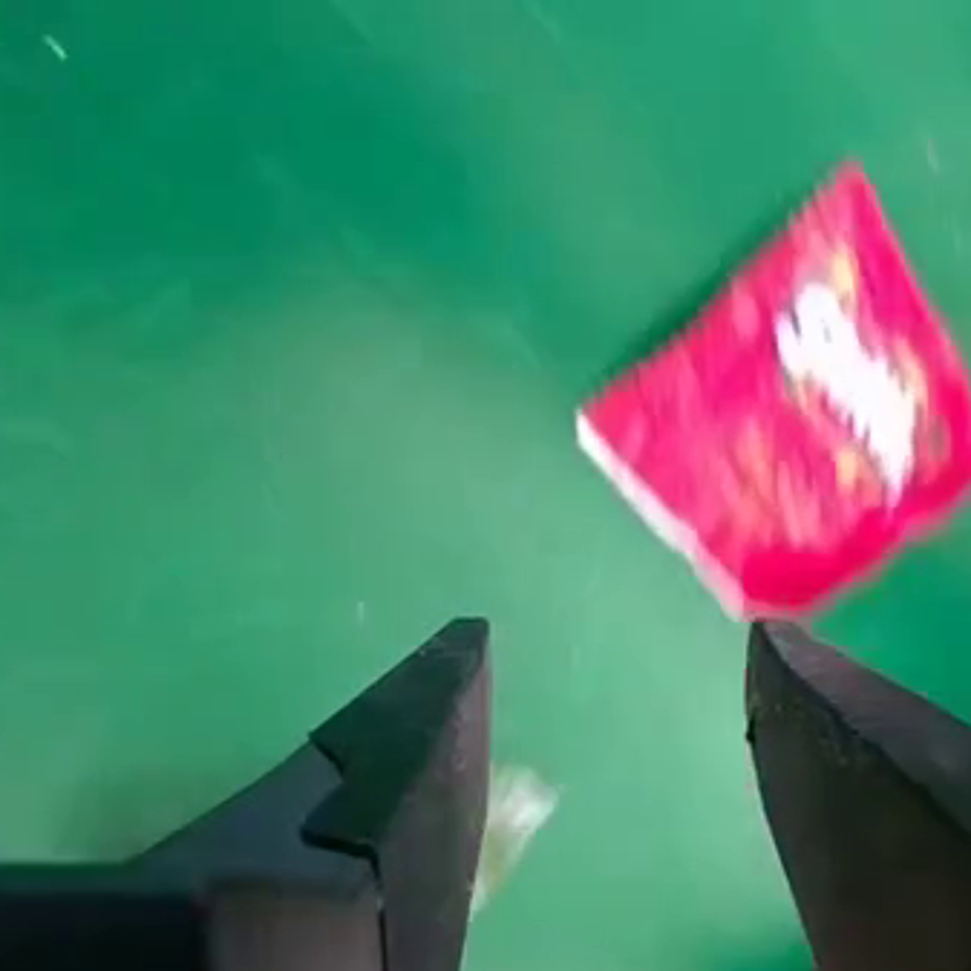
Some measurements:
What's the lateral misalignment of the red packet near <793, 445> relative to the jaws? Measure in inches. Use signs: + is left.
-1.6

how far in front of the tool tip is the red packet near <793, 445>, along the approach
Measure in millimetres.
95

